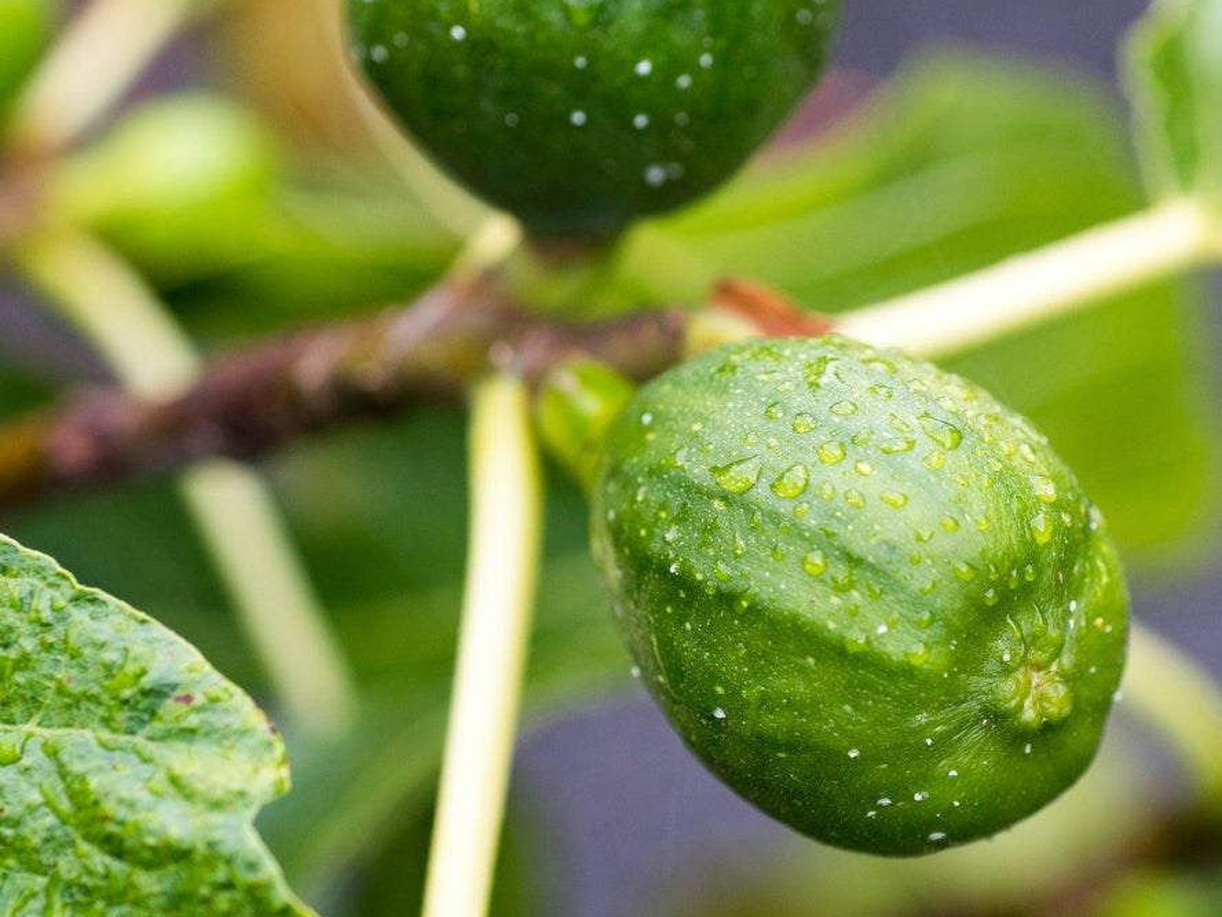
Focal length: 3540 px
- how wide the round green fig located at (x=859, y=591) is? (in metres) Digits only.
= 0.036
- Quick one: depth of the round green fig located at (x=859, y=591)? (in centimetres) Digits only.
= 21.6
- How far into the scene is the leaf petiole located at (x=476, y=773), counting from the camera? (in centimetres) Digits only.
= 22.9
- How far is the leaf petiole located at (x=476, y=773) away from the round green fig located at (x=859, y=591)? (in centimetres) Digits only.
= 3.1
